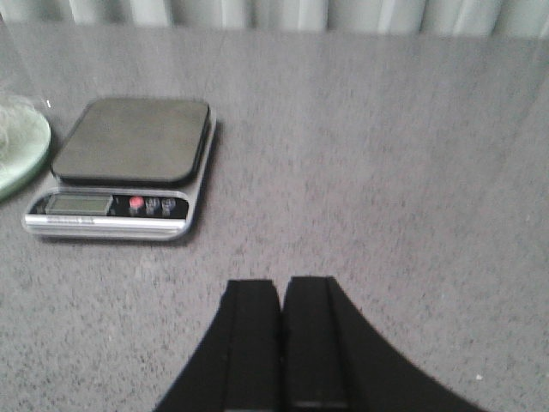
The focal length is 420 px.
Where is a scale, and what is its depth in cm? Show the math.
Pixel: (124, 179)
Edges: (52, 165), (204, 171)
Span in the image = sqrt((204 - 52)**2 + (171 - 165)**2) = 152 px
Actual span ~ 14.2 cm
Distance from the camera = focal length * actual span / span in the image = 420 * 14.2 / 152 = 39.2 cm
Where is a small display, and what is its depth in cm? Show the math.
Pixel: (84, 205)
Edges: (48, 204), (110, 205)
Span in the image = sqrt((110 - 48)**2 + (205 - 204)**2) = 62 px
Actual span ~ 5.6 cm
Distance from the camera = focal length * actual span / span in the image = 420 * 5.6 / 62 = 37.9 cm
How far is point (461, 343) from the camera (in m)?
0.315
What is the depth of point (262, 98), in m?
0.554
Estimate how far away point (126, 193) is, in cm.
39.3
